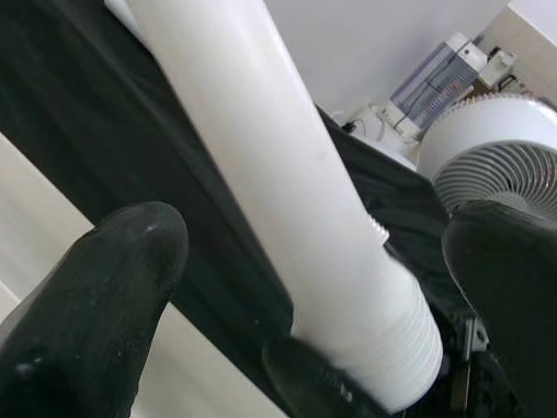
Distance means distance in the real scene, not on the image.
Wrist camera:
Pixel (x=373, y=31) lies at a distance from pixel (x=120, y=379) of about 89.0 cm.
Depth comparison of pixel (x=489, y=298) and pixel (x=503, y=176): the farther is pixel (x=503, y=176).
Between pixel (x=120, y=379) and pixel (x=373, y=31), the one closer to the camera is pixel (x=120, y=379).
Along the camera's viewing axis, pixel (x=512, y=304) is 8.1 cm out.
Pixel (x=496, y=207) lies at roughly 9.2 cm from the camera.
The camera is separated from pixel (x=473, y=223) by 9.1 cm.
